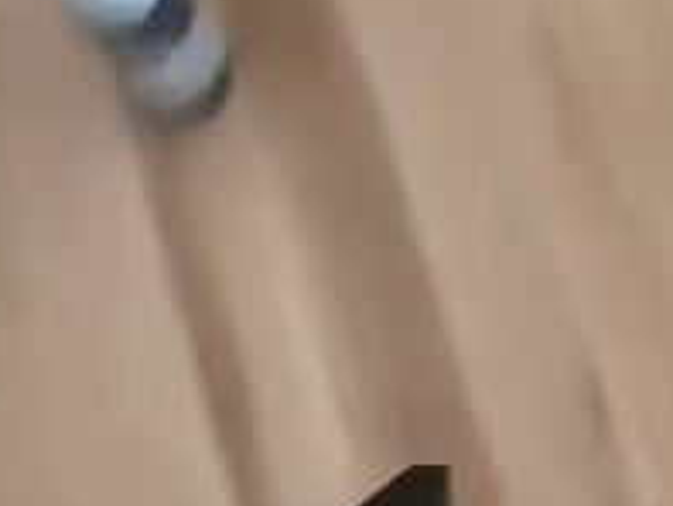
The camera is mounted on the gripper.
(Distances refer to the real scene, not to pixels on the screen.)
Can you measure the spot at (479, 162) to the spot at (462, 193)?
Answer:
The spot at (479, 162) and the spot at (462, 193) sit about 1.3 centimeters from each other.
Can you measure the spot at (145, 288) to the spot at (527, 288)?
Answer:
The spot at (145, 288) and the spot at (527, 288) sit about 13.4 centimeters from each other.
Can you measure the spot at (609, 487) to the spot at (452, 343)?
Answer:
The spot at (609, 487) and the spot at (452, 343) sit about 7.4 centimeters from each other.
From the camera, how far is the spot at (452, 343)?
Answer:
The depth of the spot at (452, 343) is 38.3 centimeters.
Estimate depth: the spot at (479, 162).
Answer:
From where the picture was taken, the spot at (479, 162) is about 39.8 centimeters away.
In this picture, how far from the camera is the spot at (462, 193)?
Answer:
The depth of the spot at (462, 193) is 39.6 centimeters.
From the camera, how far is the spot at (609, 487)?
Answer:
The distance between the lens and the spot at (609, 487) is 36.5 centimeters.
